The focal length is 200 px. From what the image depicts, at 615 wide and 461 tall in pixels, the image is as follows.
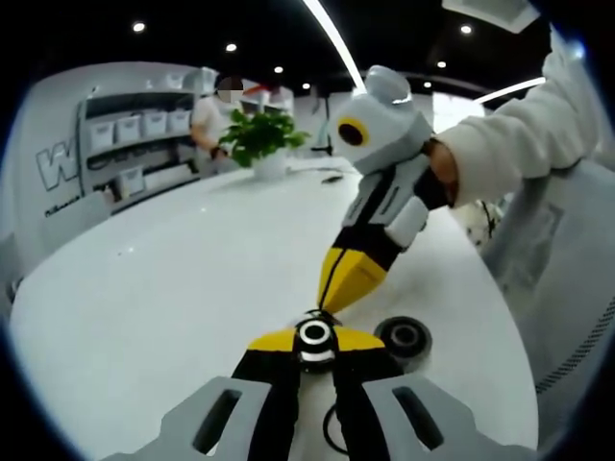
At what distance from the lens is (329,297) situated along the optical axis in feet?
0.42

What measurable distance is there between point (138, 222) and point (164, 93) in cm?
206.1

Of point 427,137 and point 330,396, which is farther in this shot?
point 427,137

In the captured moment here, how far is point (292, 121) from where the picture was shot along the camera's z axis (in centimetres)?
73.8

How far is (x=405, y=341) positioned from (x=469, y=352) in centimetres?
6.5

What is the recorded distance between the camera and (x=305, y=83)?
4192 millimetres

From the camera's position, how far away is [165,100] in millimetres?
1527

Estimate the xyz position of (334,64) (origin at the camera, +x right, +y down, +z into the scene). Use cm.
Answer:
(51.6, -385.9, 339.2)

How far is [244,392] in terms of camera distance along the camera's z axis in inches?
1.93

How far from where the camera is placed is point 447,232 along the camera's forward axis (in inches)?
11.27

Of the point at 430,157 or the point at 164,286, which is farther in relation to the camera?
the point at 164,286

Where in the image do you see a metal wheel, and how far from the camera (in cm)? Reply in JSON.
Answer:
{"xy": [315, 334], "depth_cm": 12.5}

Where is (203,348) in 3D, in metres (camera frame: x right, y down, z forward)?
(-0.084, 0.087, 0.125)

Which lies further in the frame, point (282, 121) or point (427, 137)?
point (282, 121)

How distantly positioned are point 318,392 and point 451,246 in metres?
0.26

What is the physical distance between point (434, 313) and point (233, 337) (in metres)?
0.17

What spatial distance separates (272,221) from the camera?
0.36 m

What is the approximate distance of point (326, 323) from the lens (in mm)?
129
